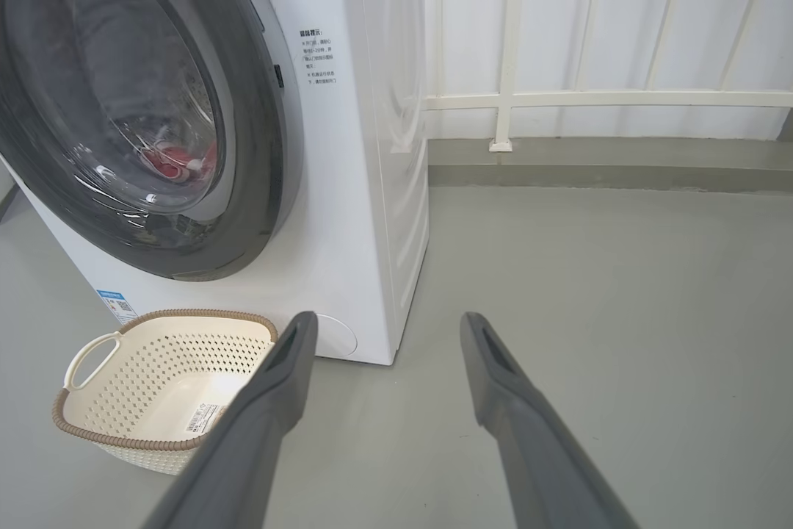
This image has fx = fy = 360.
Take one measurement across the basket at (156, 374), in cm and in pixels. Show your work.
True size ≈ 23.3 cm
Endpoints: (102, 447), (205, 310)
Size in pixels = √((205 - 102)² + (447 - 310)²) = 171 px
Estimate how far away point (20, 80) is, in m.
0.43
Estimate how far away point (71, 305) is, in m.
0.88
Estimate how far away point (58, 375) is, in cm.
68.4
